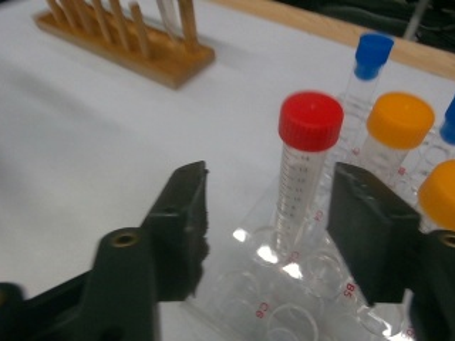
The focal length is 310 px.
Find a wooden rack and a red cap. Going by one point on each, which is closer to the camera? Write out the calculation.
Wooden rack: pixel (167, 58), depth ≈ 32.4 cm
Red cap: pixel (310, 118), depth ≈ 9.7 cm
Comparison: 9.7 < 32.4
Closer to the camera: red cap
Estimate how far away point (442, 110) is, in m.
0.29
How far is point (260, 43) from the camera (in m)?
0.37
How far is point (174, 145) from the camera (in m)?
0.27
